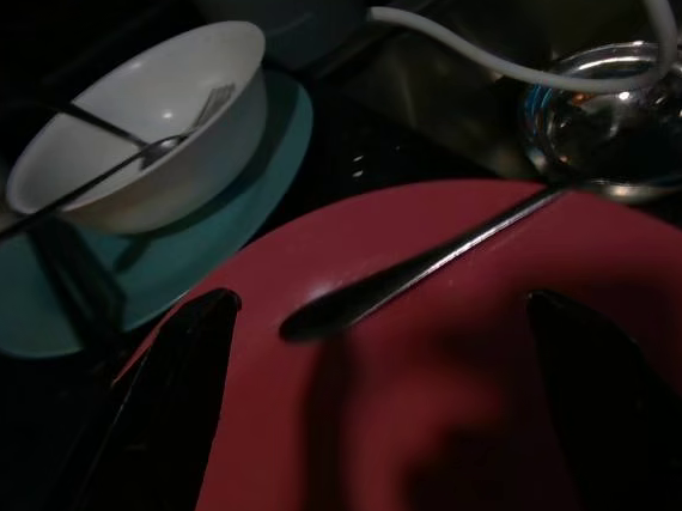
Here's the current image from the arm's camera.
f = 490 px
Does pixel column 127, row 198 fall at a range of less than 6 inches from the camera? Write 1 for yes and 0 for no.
0
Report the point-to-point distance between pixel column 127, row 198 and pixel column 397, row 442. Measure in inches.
6.2 inches
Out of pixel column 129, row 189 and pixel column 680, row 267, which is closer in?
pixel column 680, row 267
